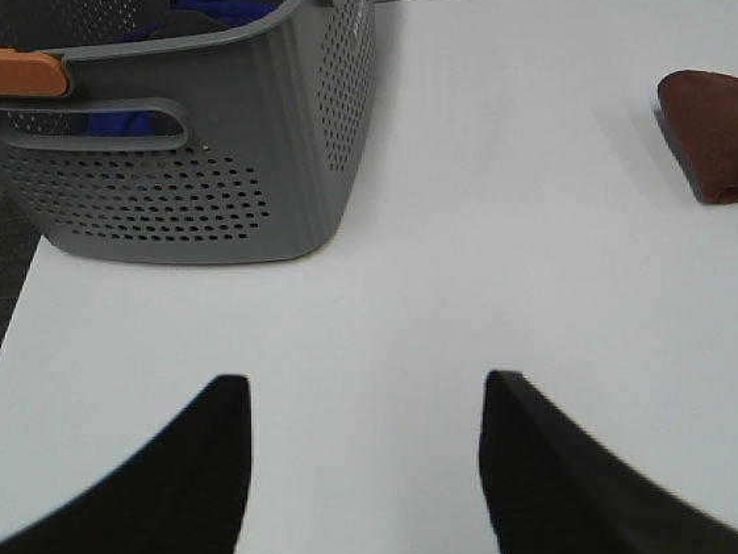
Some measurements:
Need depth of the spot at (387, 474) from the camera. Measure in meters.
Approximately 0.371 m.
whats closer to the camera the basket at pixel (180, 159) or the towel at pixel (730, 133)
The basket.
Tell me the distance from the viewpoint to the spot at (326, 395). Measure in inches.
Approximately 15.9 in.
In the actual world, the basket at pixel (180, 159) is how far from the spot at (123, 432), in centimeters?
Approximately 17.0 cm.
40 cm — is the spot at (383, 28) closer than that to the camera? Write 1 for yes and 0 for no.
0
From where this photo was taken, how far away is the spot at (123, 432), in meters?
Approximately 0.404 m.
